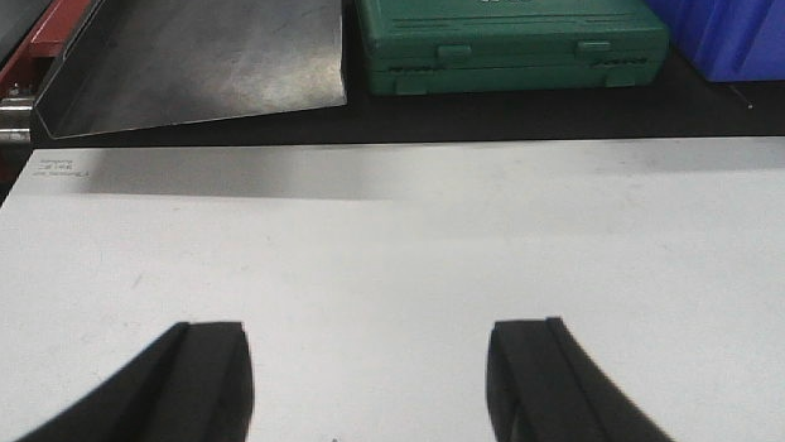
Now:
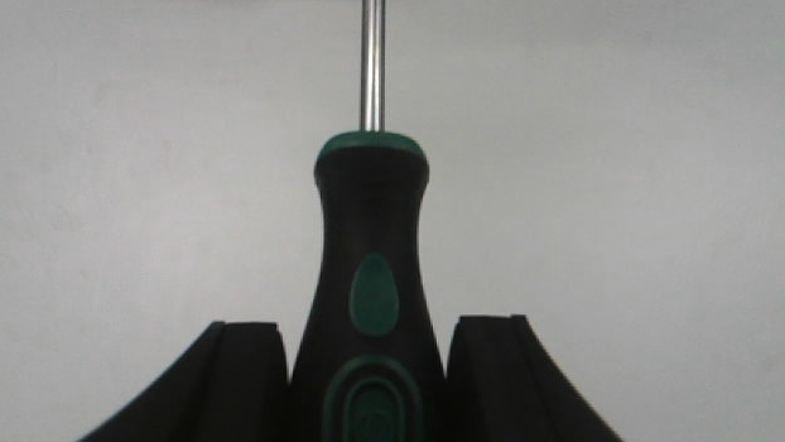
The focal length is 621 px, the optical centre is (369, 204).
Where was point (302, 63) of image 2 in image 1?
[313, 259]
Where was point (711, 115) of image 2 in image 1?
[669, 300]
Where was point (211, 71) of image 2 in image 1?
[235, 266]
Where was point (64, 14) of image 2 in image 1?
[114, 221]
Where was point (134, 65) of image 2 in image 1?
[170, 262]
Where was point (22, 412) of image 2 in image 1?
out of view
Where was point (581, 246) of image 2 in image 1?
hidden
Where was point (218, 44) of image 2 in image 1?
[243, 244]
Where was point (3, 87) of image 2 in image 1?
[55, 283]
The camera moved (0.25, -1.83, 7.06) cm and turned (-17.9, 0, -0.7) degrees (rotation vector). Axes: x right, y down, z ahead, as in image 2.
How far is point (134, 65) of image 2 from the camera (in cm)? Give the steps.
In image 1: (170, 262)
Lens distortion: small
Without the rotation = (170, 262) rotated by (17.9, 0, 0.7) degrees = (166, 63)
Disparity in x = 166 - 134 = 32 px
Pixels from centre = 166 - 369 = -203 px
Depth = (focal length × move right - pixels from centre × move ahead) / disparity = (621 × 0.25 - (-203) × 7.06) / 32 = (155.25 - (-1433.18)) / 32 = 1588.43 / 32 = 49.6 cm
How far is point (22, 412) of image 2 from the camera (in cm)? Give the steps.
In image 1: out of view, so can't triangulate
Depth by eye ≈ 35.8 cm
